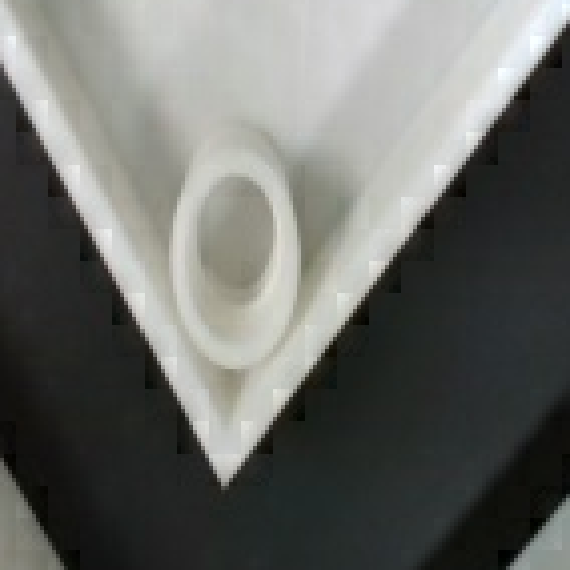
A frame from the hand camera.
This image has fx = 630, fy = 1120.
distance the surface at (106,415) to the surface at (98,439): 5 millimeters.
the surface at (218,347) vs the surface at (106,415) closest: The surface at (218,347).
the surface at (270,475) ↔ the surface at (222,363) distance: 44 millimeters.
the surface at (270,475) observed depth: 199 millimeters.
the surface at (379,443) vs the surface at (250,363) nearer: The surface at (250,363).
